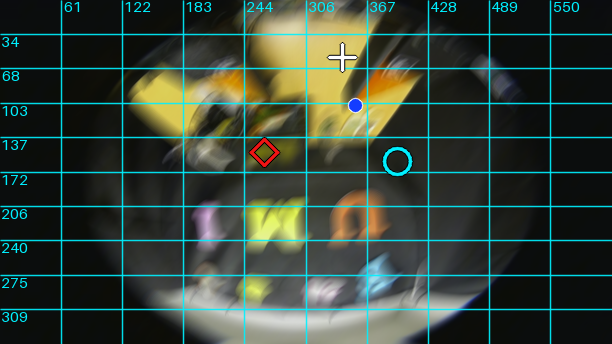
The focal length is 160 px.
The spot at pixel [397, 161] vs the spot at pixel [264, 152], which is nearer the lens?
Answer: Pretty sure it's the spot at pixel [264, 152].
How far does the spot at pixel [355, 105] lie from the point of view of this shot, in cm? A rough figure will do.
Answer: That's 54 centimetres.
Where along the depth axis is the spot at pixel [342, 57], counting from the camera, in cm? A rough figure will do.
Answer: I'd estimate 32 centimetres.
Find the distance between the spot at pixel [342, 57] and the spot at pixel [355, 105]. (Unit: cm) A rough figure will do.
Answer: My estimate is 25 centimetres.
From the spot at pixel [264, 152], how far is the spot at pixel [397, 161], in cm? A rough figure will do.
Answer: approx 79 centimetres
